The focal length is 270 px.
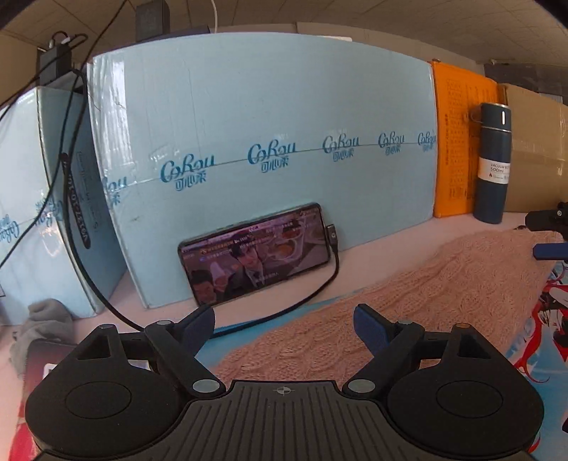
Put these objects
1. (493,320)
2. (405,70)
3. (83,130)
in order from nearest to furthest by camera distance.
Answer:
(493,320) < (83,130) < (405,70)

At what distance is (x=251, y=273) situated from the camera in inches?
10.95

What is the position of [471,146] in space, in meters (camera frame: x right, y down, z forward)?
(0.353, -0.185, 0.383)

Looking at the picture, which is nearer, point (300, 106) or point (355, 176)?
point (300, 106)

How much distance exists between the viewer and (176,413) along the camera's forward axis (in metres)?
0.048

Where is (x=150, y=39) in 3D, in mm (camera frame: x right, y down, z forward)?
(-155, -236, 206)

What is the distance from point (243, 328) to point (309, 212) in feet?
0.473

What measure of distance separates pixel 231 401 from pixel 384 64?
386mm

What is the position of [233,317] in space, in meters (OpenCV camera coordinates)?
(-0.051, 0.072, 0.253)

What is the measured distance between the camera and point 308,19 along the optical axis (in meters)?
2.841

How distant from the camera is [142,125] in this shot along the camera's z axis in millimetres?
199

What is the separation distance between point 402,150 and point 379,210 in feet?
0.313

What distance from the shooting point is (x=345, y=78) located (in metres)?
0.263

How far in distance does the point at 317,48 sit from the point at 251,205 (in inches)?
7.74

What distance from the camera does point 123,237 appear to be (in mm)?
226

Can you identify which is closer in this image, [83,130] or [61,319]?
[61,319]

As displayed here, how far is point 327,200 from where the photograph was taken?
12.12 inches

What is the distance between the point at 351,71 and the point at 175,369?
0.335 meters

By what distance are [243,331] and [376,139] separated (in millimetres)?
277

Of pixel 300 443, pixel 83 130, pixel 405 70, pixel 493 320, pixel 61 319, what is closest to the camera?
pixel 300 443

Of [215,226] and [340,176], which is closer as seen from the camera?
[215,226]

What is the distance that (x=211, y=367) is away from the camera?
19.1 centimetres

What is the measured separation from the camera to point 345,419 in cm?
4.8
